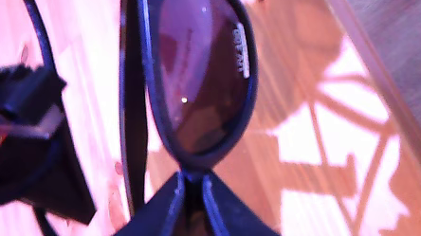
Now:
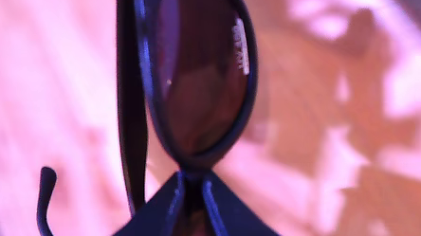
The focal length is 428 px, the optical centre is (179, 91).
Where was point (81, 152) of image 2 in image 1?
[96, 178]
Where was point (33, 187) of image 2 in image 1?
hidden
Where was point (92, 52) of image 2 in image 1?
hidden
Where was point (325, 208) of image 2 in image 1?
out of view
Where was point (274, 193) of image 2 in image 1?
out of view
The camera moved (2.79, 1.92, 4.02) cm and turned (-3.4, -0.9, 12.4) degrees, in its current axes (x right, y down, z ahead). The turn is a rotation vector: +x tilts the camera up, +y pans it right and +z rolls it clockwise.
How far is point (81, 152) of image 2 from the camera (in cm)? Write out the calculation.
Same point in image 1: (96, 178)
Lens distortion: small
Corrected for the turn = (96, 178) rotated by (3.4, 0.9, -12.4) degrees = (121, 167)
Parallax in x = 121 - 81 = 40 px
Pixels from centre = 121 - 179 = -58 px
Depth = (focal length * move right - pixels from centre * move ahead) / parallax = (428 * 2.79 - (-58) * 4.02) / 40 = (1194.12 - (-233.16)) / 40 = 1427.28 / 40 = 35.7 cm
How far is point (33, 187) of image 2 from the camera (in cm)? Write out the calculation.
Same point in image 1: hidden, so can't triangulate
Estimated depth: about 41.7 cm
